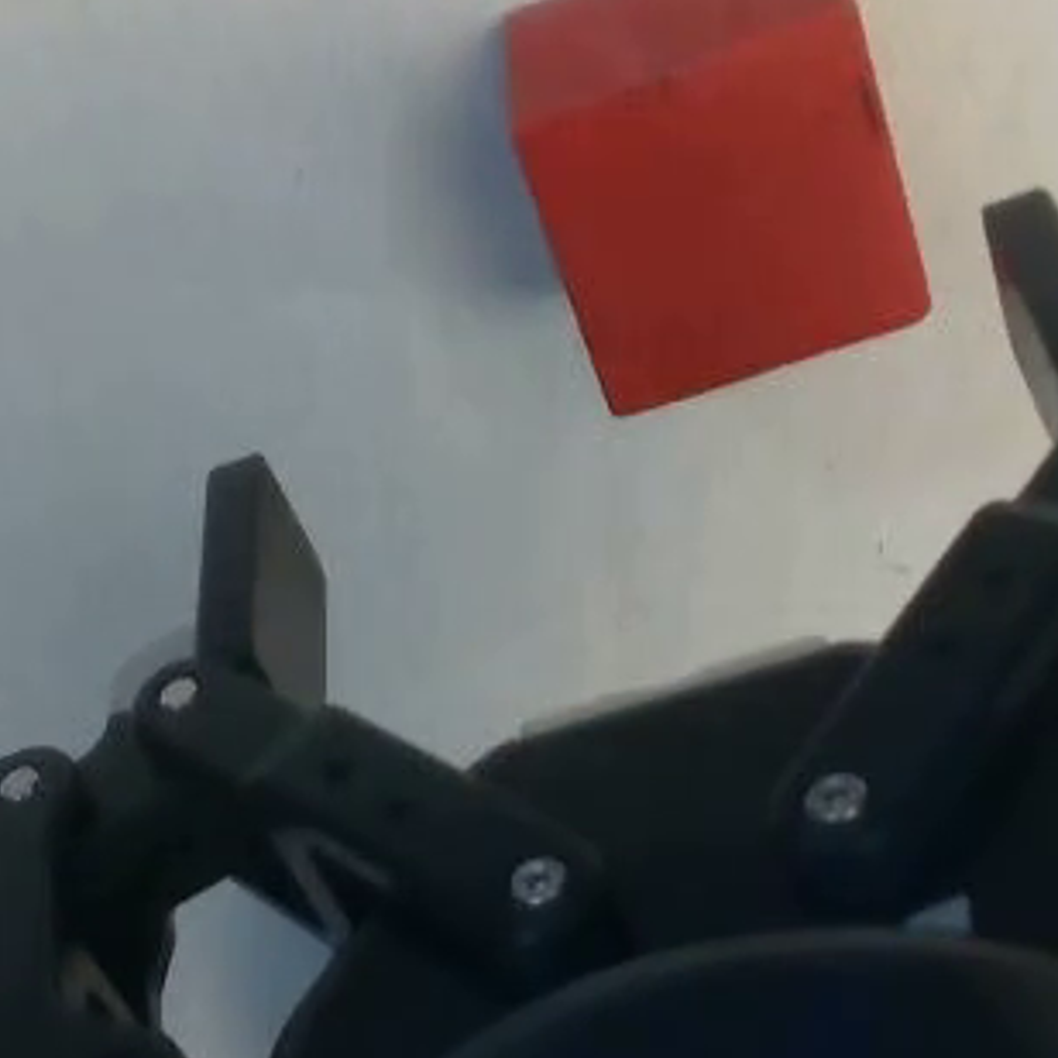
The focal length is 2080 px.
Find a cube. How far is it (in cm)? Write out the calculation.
Position in the image: (699, 118)
Edges: (542, 219), (881, 106)
Span in pixels = √((881 - 542)² + (219 - 106)²) = 357 px
Real span ≈ 4.7 cm
Depth = focal length · real span / span in pixels = 2080 · 4.7 / 357 = 27.4 cm
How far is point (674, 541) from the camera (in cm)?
38.1
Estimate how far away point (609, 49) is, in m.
0.296
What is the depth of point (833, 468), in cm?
37.1
